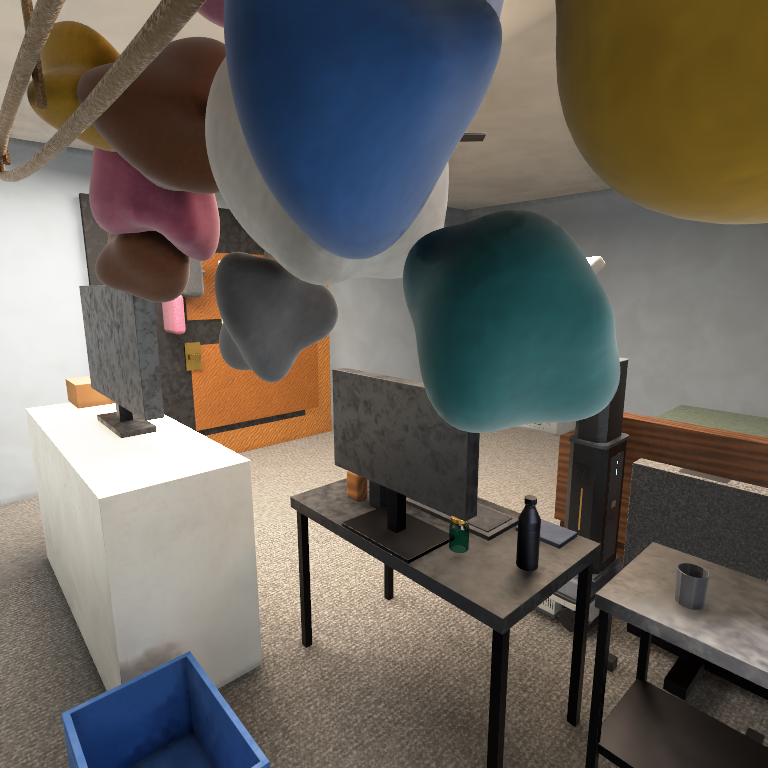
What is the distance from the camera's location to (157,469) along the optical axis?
1.903 m

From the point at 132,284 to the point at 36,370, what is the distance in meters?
3.349

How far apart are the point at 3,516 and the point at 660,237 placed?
6401mm

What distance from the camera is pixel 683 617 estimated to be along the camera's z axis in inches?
47.63

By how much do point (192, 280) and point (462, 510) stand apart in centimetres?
348.3

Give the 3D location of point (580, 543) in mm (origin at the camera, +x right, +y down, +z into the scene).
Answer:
(699, 568, 1755)

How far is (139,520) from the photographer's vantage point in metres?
1.739

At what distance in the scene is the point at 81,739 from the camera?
5.140 ft

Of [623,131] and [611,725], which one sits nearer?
[623,131]

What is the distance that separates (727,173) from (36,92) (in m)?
0.946

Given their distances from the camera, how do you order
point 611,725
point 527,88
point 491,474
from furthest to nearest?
point 491,474 > point 527,88 > point 611,725

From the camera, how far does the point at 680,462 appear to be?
2.458 meters

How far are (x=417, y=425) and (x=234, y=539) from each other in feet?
3.104

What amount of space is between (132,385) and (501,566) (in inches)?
67.14

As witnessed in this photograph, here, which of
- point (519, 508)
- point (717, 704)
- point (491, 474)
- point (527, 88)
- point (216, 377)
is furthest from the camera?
point (216, 377)

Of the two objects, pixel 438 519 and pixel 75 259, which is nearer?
pixel 438 519

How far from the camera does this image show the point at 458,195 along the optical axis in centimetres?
585.1

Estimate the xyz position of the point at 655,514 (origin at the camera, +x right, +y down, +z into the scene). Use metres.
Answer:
(1.041, 0.501, 1.892)

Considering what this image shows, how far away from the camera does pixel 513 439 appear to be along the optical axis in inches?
211.91

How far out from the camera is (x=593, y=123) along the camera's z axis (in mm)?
361

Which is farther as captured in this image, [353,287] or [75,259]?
[353,287]

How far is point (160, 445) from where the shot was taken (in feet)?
7.194

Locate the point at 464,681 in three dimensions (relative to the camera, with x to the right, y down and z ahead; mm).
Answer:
(340, 1258, 2085)
